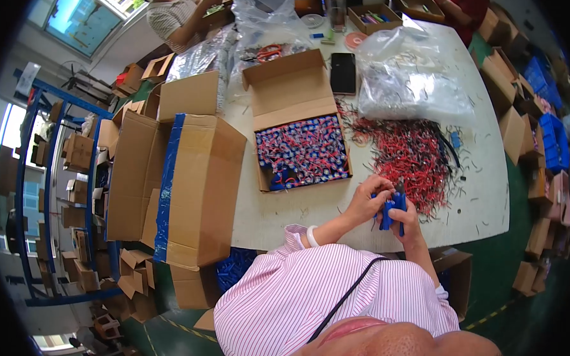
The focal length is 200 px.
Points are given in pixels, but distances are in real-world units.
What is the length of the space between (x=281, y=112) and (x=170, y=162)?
11.68 inches

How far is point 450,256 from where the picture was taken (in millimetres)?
584

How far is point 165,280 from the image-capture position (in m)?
1.573

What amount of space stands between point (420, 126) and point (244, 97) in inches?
20.83

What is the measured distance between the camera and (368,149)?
46.4 cm

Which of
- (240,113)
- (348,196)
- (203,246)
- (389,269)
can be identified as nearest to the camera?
(389,269)

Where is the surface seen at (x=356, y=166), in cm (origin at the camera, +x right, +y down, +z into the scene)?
(17.9, -2.7, 46.9)

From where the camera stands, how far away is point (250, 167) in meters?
0.542

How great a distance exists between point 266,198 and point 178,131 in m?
0.279

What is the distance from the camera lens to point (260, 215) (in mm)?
510

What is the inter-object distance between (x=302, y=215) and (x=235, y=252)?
469mm

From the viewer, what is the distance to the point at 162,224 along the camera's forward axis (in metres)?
0.378

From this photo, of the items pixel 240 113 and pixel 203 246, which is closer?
pixel 203 246

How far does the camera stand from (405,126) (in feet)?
1.420

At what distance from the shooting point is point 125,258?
1.502m

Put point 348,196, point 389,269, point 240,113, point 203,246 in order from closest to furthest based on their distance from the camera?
point 389,269 → point 203,246 → point 348,196 → point 240,113

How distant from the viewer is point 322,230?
0.392 meters

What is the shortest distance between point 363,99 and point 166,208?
53.8cm

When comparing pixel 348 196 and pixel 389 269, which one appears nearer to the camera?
pixel 389 269

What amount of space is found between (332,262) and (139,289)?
2153 millimetres

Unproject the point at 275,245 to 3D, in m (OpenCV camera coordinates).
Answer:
(-0.024, 0.176, 0.492)

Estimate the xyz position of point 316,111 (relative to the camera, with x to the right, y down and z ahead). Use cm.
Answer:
(7.7, -16.0, 45.3)
